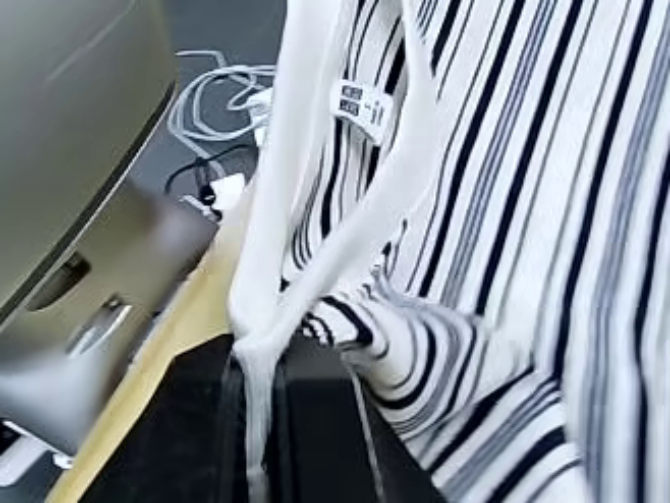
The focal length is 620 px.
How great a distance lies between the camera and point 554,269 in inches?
6.70

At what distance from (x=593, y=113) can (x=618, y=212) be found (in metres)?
0.04

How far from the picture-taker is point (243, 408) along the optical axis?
7.4 cm

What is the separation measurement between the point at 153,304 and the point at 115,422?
4.4cm

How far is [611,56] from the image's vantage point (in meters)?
0.21

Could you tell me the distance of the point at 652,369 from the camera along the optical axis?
0.15 m

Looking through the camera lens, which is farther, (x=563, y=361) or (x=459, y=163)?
(x=459, y=163)

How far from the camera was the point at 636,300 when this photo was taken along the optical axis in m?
0.16

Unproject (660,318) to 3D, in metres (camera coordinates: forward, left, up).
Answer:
(0.159, -0.079, -0.017)

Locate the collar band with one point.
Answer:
(294, 194)

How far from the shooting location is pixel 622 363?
155 mm

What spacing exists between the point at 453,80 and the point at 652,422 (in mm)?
124

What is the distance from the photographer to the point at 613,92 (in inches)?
7.92

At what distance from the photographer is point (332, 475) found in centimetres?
6.2

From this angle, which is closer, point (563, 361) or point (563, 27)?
point (563, 361)

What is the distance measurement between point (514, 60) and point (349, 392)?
0.17 m

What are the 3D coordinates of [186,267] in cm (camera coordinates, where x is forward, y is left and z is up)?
(22.8, 5.6, -0.6)
